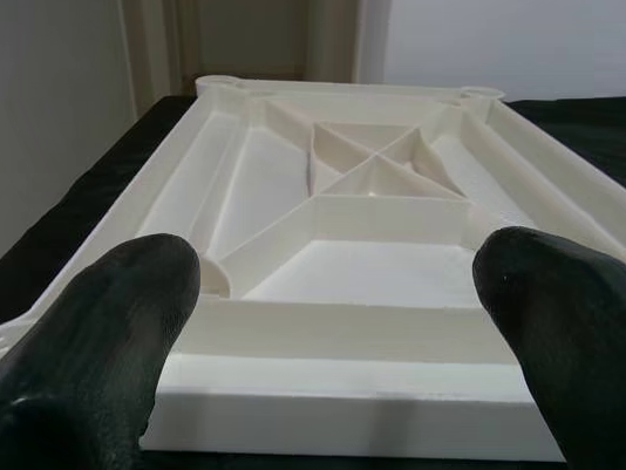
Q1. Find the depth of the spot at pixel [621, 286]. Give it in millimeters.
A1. 68

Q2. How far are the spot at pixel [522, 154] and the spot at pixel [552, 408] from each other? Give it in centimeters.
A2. 30.0

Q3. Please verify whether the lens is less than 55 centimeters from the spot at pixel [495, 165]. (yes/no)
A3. yes

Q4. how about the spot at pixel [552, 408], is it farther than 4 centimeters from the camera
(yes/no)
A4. yes

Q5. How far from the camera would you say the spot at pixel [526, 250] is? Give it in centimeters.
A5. 8.7

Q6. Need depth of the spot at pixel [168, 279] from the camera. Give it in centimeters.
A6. 8.5

